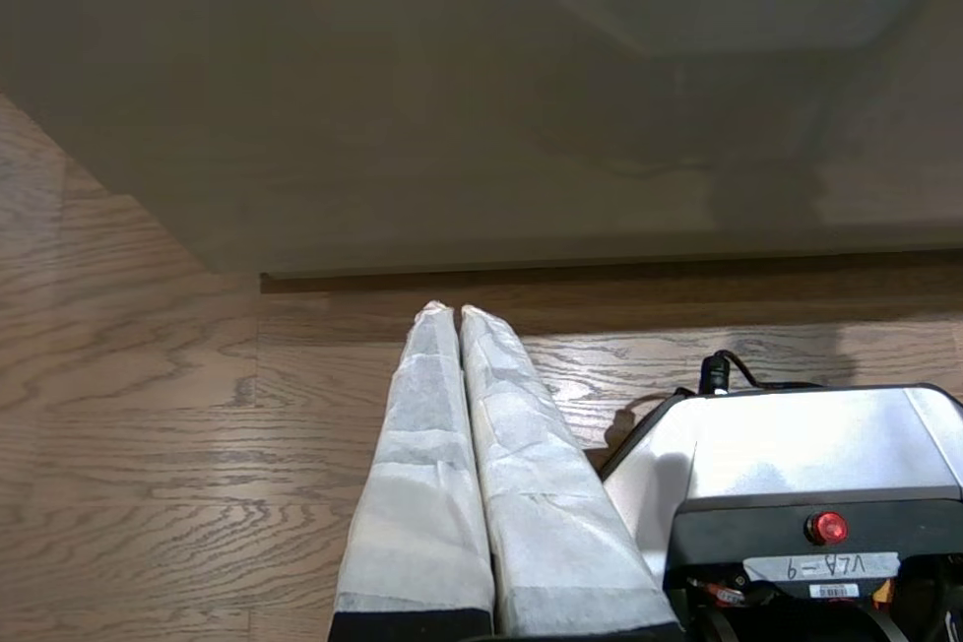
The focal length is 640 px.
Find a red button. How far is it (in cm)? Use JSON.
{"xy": [828, 528], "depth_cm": 55.3}
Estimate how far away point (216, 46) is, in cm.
42.7
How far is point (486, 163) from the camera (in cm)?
58.3
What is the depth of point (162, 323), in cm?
89.1
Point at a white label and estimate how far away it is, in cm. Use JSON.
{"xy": [815, 567], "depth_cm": 55.7}
